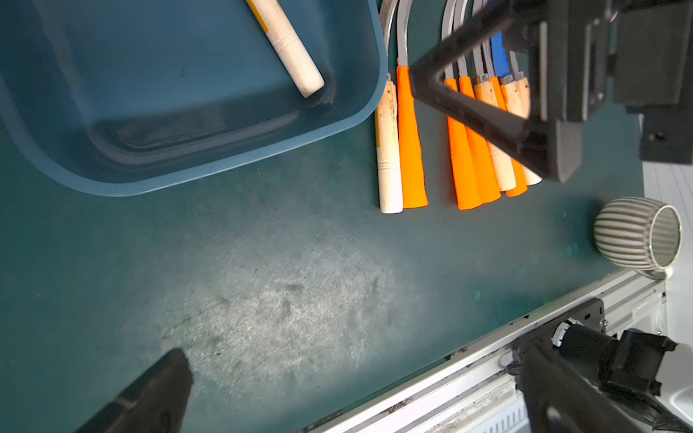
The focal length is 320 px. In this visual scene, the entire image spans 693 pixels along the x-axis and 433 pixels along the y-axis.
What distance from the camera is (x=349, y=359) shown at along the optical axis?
35.2 centimetres

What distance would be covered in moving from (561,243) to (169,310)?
1.716 feet

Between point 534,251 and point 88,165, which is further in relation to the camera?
point 534,251

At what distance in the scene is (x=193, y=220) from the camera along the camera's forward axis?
275mm

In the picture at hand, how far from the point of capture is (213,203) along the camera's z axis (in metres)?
0.280

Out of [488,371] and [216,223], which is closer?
[216,223]

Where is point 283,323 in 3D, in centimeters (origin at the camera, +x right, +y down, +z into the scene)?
(-6.2, 9.7, 31.7)

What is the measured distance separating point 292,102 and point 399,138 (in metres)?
0.117

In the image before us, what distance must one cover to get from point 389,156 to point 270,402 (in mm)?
255

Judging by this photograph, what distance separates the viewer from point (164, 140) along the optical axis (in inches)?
10.12

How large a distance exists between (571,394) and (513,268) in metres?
0.412

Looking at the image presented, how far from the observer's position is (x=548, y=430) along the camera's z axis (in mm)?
85

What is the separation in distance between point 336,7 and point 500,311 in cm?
40.5

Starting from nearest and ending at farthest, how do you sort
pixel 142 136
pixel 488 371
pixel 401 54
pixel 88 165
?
pixel 88 165 → pixel 142 136 → pixel 401 54 → pixel 488 371

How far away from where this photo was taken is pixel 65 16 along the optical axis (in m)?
0.222

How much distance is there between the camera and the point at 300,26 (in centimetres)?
29.1

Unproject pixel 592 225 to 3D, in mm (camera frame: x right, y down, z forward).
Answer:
(397, 11, 515)

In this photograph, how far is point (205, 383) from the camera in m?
0.292

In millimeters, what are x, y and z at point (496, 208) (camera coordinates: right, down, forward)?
(200, -11, 424)

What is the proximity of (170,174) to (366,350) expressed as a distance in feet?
0.864

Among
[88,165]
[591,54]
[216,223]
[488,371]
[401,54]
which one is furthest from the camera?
[488,371]

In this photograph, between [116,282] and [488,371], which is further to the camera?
[488,371]

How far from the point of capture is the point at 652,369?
0.375m
